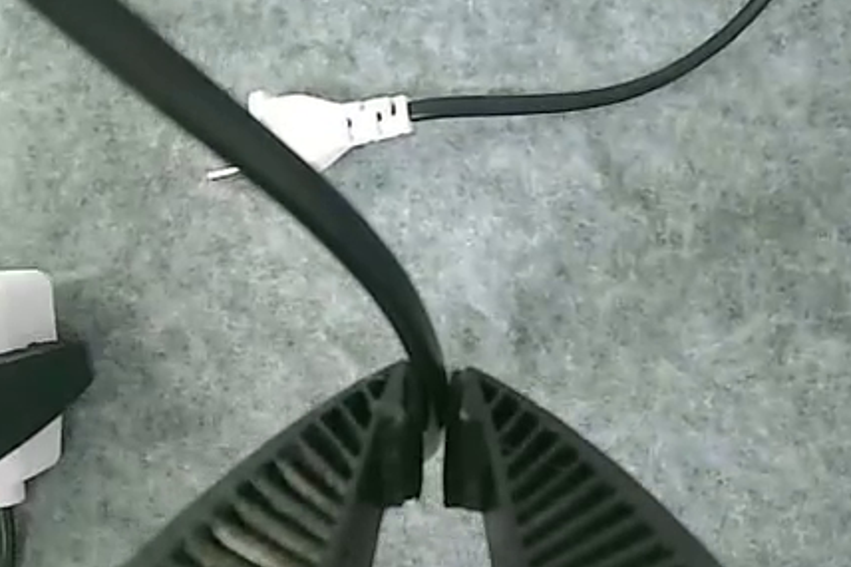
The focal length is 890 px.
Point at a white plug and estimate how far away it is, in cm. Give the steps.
Position in the image: (321, 130)
Edge pixels: (328, 166), (330, 102)
Span in the image = √((330 - 328)² + (166 - 102)²) = 64 px
True span ≈ 1.6 cm
Depth = focal length × true span / span in the image = 890 × 1.6 / 64 = 22.2 cm
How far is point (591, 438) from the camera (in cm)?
20.8
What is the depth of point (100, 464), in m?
0.22
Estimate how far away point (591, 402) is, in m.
0.21
